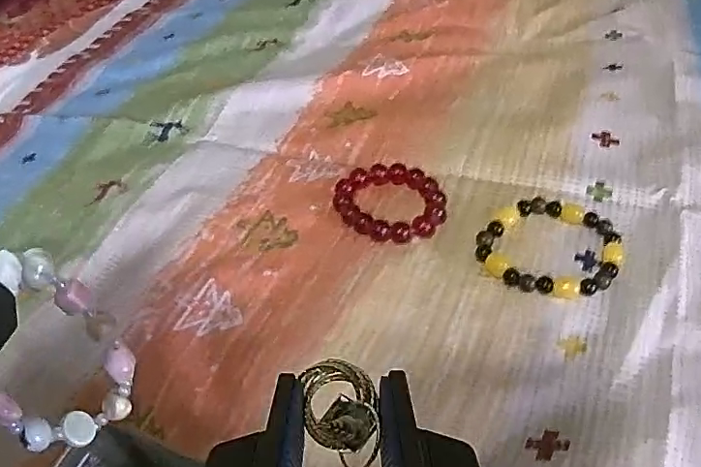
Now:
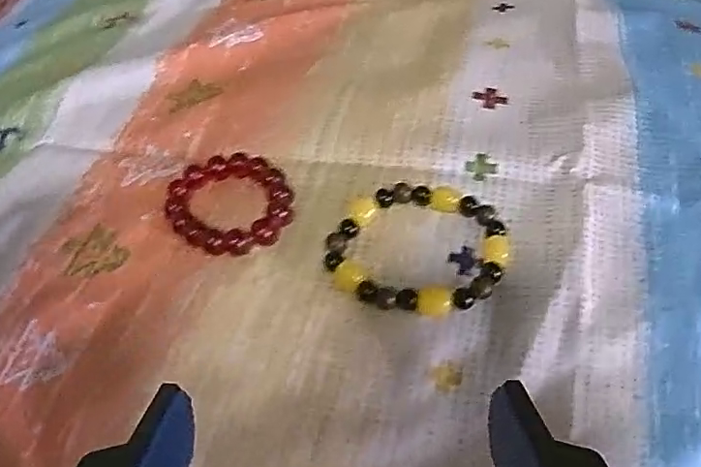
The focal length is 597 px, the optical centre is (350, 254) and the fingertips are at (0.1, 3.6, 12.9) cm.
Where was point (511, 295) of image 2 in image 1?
[624, 289]
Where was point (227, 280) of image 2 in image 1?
[391, 261]
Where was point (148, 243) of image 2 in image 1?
[317, 228]
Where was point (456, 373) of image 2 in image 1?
[581, 344]
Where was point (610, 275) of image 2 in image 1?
[700, 280]
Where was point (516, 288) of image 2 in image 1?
[628, 284]
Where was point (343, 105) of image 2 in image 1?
[484, 134]
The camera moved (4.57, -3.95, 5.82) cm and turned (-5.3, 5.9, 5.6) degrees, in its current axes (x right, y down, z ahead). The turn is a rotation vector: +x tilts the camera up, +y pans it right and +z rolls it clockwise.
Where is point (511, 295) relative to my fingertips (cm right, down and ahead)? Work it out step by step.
In image 1: (624, 289)
Lens distortion: noticeable, but triangulation still works here
With the camera's turn undone = (624, 289) rotated by (5.3, -5.9, -5.6) degrees = (552, 211)
Parallax in y = 211 - 295 = -84 px
Pixels from centre = 211 - 254 = -43 px
Depth = (focal length × move down - pixels from centre × move ahead) / parallax = (597 × (-3.95) - (-43) × 5.82) / (-84) = (-2358.15 - (-250.26)) / (-84) = -2107.89 / (-84) = 25.1 cm
Right of the camera ≈ 7.0 cm
Down from the camera ≈ 1.8 cm
Offset = (right, down, depth) - fingertips = (7.0, 1.8, 25.1) - (0.1, 3.6, 12.9) = (6.9, -1.8, 12.2) cm
Between the fingers? no
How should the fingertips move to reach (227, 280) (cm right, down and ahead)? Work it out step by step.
In image 1: (391, 261)
Lens distortion: small
With the camera's turn undone = (391, 261) rotated by (5.3, -5.9, -5.6) degrees = (327, 205)
Parallax in x = 327 - 227 = 100 px
Pixels from centre = 327 - 350 = -23 px
Depth = (focal length × move right - pixels from centre × move ahead) / parallax = (597 × 4.57 - (-23) × 5.82) / 100 = (2728.29 - (-133.86)) / 100 = 2862.15 / 100 = 28.6 cm
Right of the camera = (x - centre x) × depth / focal length = (227 - 350) × 28.6 / 597 = -5.9 cm
Down from the camera = (y - centre y) × depth / focal length = (280 - 254) × 28.6 / 597 = 1.2 cm
Offset = (right, down, depth) - fingertips = (-5.9, 1.2, 28.6) - (0.1, 3.6, 12.9) = (-6.0, -2.4, 15.7) cm
Between the fingers? no
